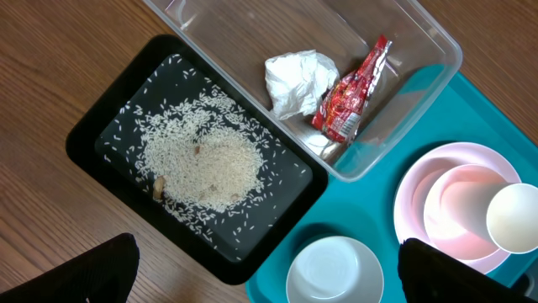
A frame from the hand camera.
the white tissue vs the black tray near x=232, y=261, which is further away
black tray
Does the white tissue measure less than 4.3 inches from side to side? (yes/no)
Yes
What's the z-distance of the red wrapper from the camera? Report lengths in inches. Round it.
13
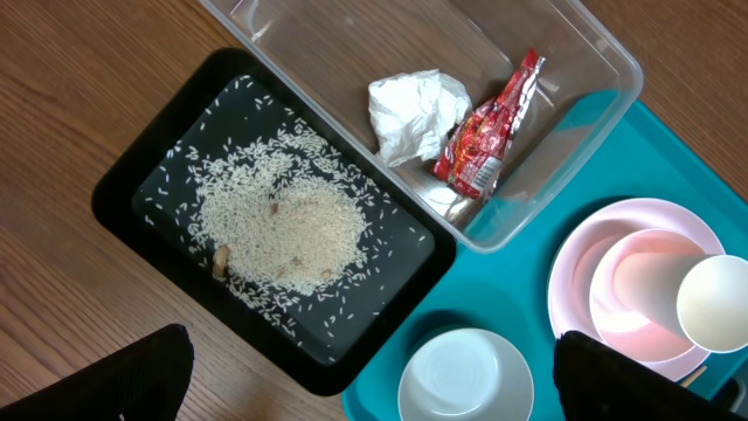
the black tray vs the white tissue, which is further away
black tray
What's the z-distance of the red wrapper from the camera? Report lengths in inches. Round it.
13
